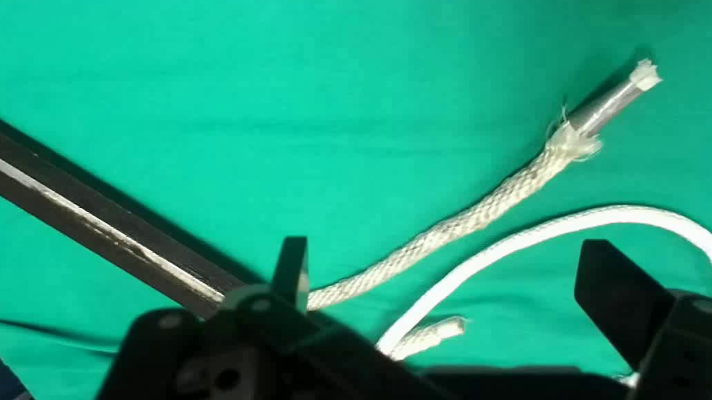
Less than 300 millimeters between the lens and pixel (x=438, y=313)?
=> No
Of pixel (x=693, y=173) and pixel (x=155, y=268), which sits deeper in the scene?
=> Pixel (x=155, y=268)
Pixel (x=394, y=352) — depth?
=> Roughly 497 millimeters
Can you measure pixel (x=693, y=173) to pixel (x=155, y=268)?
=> Roughly 459 millimeters
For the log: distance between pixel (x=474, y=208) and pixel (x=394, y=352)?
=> Roughly 178 millimeters
